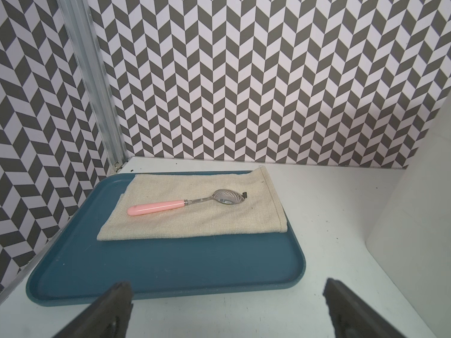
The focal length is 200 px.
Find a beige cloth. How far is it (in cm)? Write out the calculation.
Position in the image: (208, 217)
Edge pixels: (115, 208), (279, 199)
Apparent size = sqrt((279 - 115)^2 + (208 - 199)^2) = 164 px
True size ≈ 26.5 cm
Depth = focal length * true size / apparent size = 200 * 26.5 / 164 = 32.3 cm
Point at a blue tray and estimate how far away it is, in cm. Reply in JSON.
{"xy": [169, 267], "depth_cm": 24.5}
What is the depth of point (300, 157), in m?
0.50
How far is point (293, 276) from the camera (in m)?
0.24
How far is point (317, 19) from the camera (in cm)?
36.9
